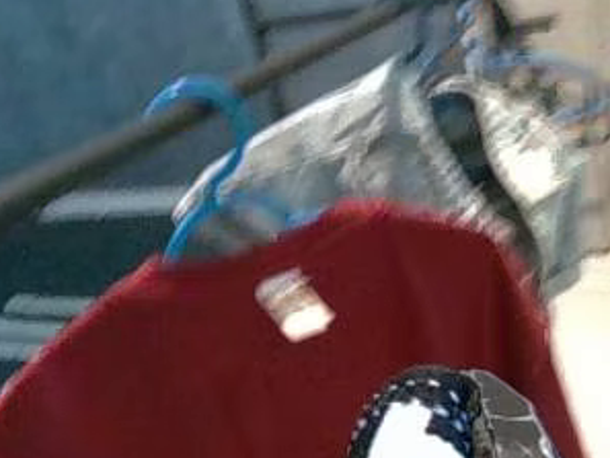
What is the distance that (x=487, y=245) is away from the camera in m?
0.505

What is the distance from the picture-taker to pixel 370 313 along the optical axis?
48.7 centimetres

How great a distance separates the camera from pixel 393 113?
0.680 m

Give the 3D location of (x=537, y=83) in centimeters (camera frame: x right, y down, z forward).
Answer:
(21.6, -13.6, 77.2)

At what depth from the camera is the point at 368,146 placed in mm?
687

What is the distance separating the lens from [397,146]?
678 millimetres

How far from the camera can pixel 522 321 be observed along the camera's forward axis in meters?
0.517

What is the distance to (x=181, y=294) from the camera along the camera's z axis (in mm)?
468

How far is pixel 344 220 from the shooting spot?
0.475m

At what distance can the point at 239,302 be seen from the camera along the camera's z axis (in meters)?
0.474

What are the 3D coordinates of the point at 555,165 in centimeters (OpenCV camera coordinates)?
(21.0, -5.4, 68.9)

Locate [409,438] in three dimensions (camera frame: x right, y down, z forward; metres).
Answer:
(0.010, 0.019, 0.076)

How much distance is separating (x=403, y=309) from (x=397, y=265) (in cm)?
2.7

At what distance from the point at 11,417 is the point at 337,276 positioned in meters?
0.193
